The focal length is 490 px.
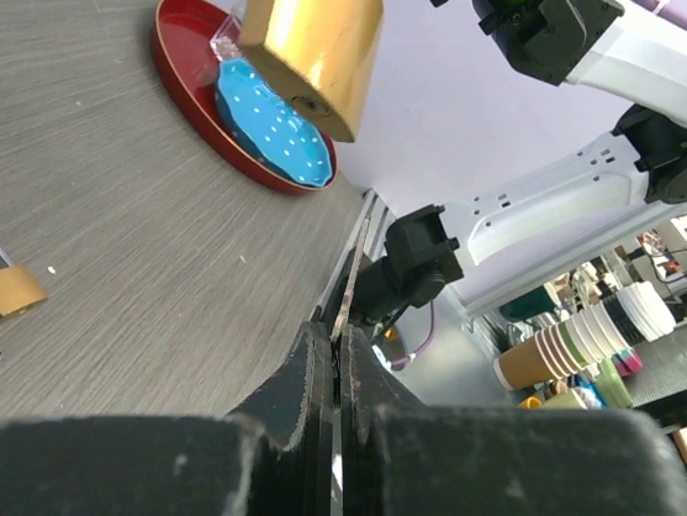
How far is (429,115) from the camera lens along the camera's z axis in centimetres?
76.7

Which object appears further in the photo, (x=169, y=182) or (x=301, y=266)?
(x=301, y=266)

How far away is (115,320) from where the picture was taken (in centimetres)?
33.3

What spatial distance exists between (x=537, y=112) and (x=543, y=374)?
0.426m

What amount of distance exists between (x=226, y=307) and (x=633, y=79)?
366 mm

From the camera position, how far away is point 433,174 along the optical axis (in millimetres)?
815

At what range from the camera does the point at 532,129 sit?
0.745 meters

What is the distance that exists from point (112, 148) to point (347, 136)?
0.314 meters

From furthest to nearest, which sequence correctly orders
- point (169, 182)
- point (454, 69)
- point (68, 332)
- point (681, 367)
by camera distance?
point (681, 367)
point (454, 69)
point (169, 182)
point (68, 332)

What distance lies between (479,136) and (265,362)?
0.526m

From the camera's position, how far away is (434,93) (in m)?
0.749

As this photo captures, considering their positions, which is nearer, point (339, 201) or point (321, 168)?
point (321, 168)

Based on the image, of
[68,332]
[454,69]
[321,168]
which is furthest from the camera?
[454,69]

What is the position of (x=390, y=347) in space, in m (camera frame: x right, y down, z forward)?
(0.059, 0.114, 0.612)

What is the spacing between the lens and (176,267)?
1.322 ft

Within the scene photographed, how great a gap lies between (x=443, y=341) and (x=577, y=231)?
29.3 cm

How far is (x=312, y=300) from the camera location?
53.5 cm

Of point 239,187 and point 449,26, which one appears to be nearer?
point 239,187

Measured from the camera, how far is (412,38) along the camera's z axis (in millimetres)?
719

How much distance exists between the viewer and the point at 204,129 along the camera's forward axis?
0.521 m

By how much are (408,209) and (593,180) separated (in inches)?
16.56

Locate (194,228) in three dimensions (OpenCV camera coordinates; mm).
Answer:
(-137, -26, 445)

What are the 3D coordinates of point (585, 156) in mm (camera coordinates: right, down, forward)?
(235, -99, 469)
